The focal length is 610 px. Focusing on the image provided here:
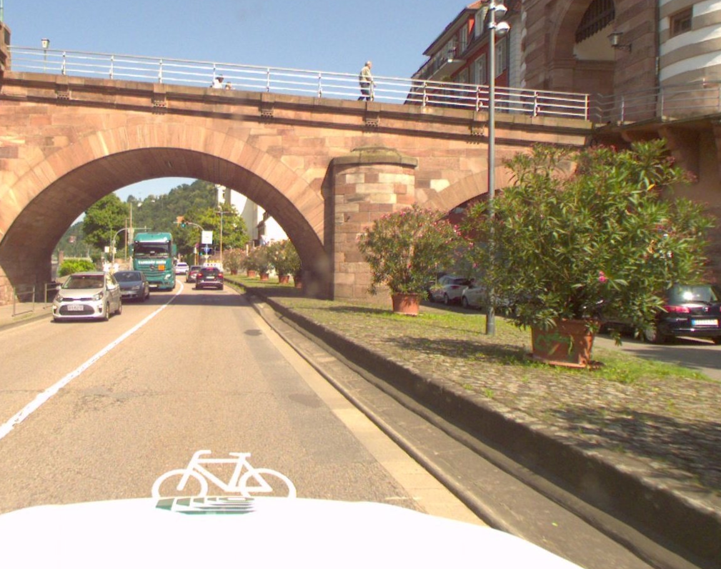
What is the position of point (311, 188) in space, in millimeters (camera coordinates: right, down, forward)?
(-1773, -3239, 20937)

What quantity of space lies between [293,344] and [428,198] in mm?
11281

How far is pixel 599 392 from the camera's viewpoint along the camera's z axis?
6389 mm

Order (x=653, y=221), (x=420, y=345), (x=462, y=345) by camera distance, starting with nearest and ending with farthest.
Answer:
(x=653, y=221) < (x=420, y=345) < (x=462, y=345)

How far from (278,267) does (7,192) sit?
73.8 feet

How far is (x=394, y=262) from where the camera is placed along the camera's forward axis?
52.9 ft

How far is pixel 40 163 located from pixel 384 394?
16.9m

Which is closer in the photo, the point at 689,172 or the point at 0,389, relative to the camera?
the point at 0,389

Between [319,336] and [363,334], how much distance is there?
1.70m

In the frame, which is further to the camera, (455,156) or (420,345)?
(455,156)

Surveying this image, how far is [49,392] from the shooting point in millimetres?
6695

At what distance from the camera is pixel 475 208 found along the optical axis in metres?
8.44

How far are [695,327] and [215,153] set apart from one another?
13.9 m

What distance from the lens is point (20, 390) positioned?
6858mm

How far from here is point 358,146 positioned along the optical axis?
837 inches

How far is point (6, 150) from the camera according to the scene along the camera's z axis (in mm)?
18498

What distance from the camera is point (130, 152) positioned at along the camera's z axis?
65.0ft

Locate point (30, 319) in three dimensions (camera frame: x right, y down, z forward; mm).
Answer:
(-9716, 1080, 16231)

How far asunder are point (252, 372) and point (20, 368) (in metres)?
3.61

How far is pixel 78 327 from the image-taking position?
14.7 meters

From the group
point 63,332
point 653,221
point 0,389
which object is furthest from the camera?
point 63,332

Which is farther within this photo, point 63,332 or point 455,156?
point 455,156

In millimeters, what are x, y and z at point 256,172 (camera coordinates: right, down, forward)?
(-3594, -3790, 20496)
